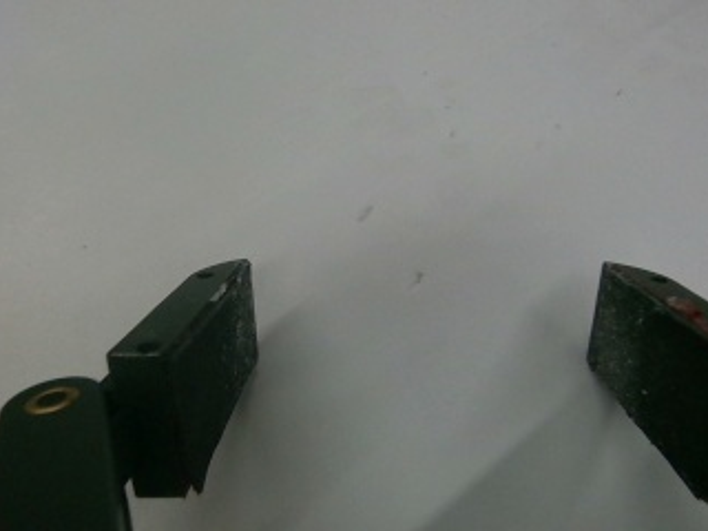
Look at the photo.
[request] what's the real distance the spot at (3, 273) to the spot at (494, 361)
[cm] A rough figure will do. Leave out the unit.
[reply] 12
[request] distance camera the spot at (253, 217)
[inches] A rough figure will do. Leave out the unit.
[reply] 5
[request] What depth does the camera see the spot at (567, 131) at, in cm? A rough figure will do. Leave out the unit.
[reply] 13
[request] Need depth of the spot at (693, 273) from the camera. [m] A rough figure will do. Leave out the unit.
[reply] 0.11
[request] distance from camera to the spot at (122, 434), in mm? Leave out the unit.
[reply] 64
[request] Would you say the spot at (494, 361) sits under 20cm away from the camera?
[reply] Yes
